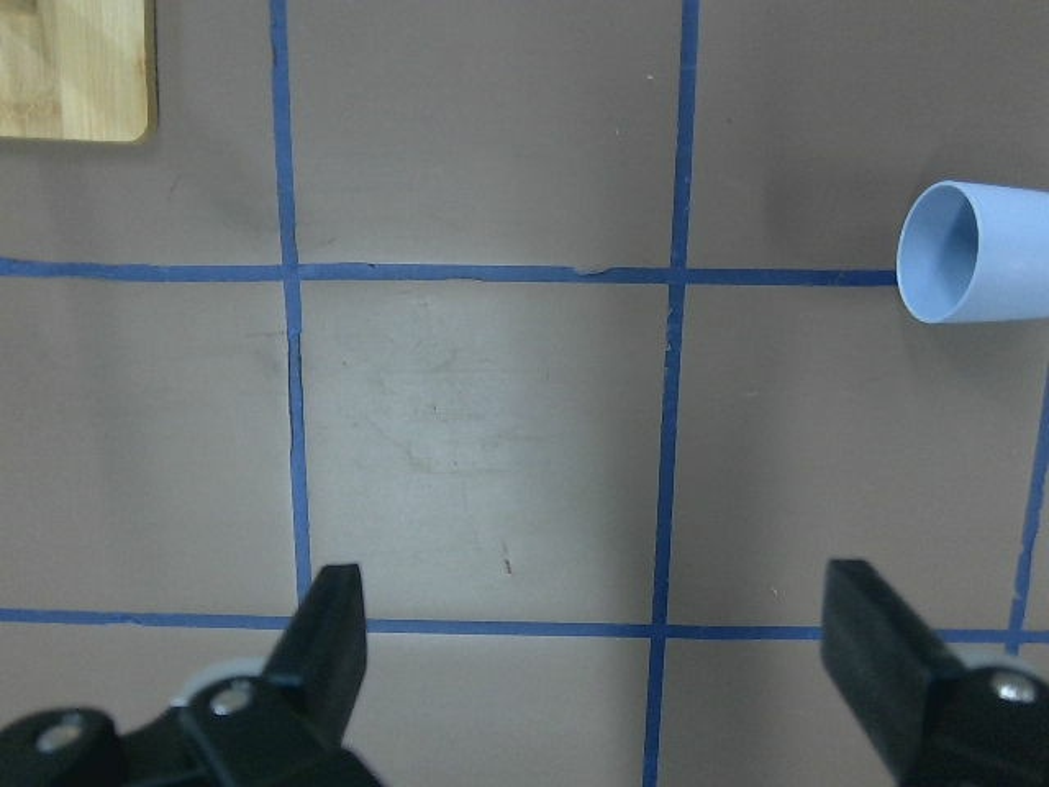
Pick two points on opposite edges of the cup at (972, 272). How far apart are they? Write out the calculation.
True size ~ 7.3 cm
Edges: (972, 184), (972, 322)
Size in pixels = 322 - 184 = 138 px
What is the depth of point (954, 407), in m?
0.486
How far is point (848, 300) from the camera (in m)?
0.474
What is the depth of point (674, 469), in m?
0.497
